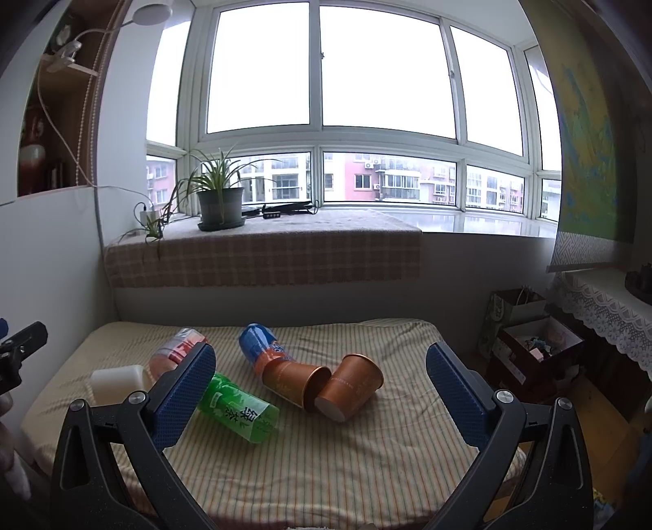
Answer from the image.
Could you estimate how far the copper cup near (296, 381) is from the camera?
12 inches
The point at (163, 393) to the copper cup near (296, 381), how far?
10 inches
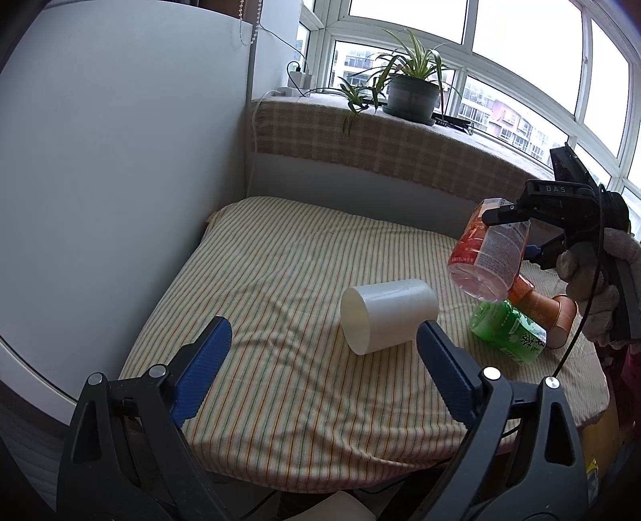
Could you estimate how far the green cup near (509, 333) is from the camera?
9 inches
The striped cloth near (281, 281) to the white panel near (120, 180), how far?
10 inches
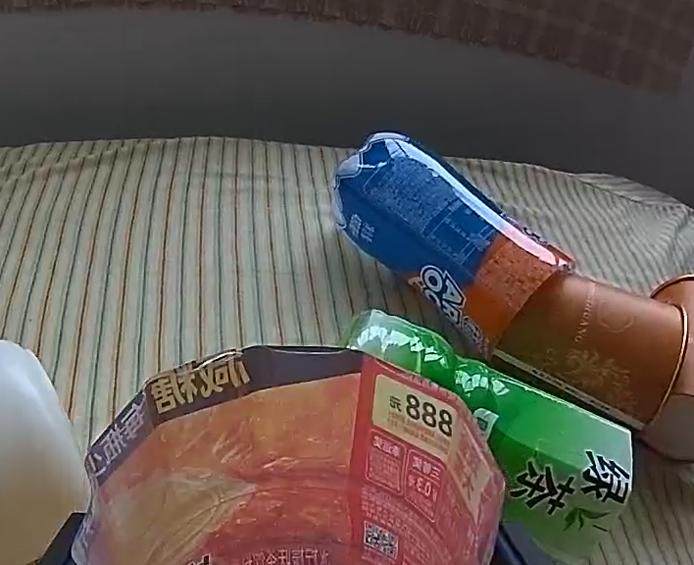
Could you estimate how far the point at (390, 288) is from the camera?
13 inches
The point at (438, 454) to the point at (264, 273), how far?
8 inches
